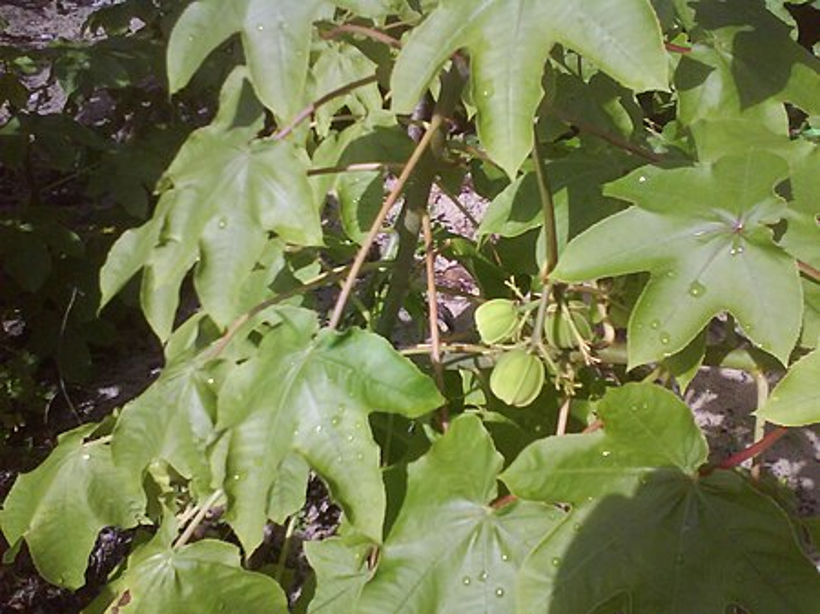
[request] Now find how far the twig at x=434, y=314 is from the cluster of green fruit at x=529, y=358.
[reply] 6.1cm
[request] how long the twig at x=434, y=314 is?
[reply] 11.7cm
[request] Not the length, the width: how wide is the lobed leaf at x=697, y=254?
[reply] 10.7cm
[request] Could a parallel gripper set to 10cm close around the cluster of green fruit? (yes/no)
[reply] Yes
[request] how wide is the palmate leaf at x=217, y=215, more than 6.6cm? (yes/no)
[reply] Yes
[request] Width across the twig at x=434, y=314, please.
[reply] 0.5cm
